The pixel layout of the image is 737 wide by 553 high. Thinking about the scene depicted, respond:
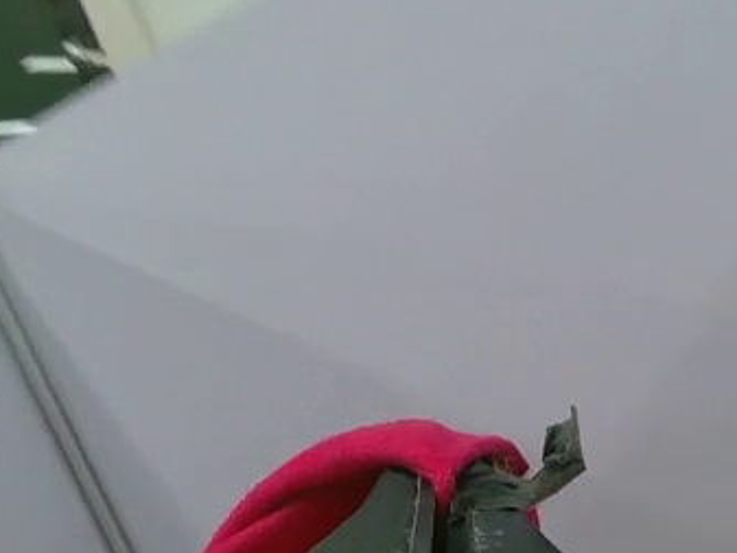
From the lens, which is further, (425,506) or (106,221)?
(106,221)

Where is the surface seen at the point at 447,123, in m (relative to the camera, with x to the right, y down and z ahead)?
(0.071, -0.134, 0.770)

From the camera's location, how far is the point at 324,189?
847mm

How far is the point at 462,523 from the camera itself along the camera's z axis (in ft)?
0.339

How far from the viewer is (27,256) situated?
41.86 inches

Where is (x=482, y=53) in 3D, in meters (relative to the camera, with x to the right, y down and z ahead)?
(0.098, -0.187, 0.738)

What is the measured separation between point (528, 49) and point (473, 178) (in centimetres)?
12.0

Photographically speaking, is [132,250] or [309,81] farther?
[132,250]

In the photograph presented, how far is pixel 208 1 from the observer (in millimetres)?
895

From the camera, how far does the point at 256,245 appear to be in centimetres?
90.3

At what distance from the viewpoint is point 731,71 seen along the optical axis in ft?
2.121

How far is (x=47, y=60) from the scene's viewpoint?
3.394 m

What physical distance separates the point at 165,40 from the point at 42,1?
271.9 centimetres

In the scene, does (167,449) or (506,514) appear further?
(167,449)

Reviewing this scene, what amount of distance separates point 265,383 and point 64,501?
339 millimetres

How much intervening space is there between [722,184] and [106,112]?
0.627 meters

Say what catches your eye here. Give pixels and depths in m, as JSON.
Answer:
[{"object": "cloth", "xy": [337, 481], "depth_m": 0.153}]

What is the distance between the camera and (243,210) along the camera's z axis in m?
0.899
